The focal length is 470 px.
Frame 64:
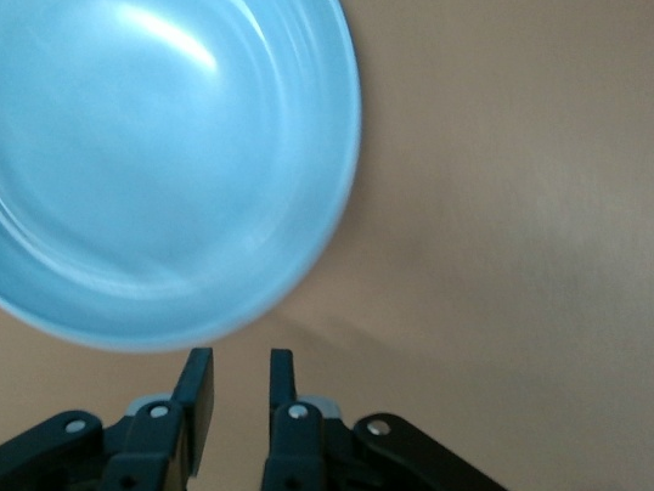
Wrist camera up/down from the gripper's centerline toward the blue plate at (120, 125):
Up
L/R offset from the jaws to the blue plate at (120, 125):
56 mm left
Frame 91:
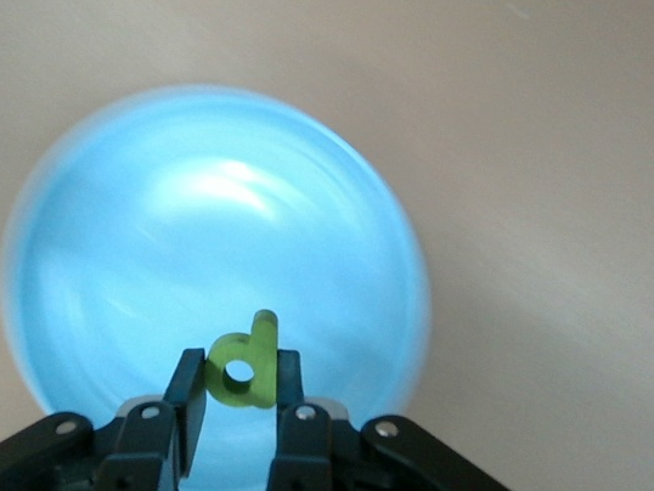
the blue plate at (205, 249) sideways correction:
22 mm left
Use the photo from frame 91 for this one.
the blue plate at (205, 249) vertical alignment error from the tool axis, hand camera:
38 mm up
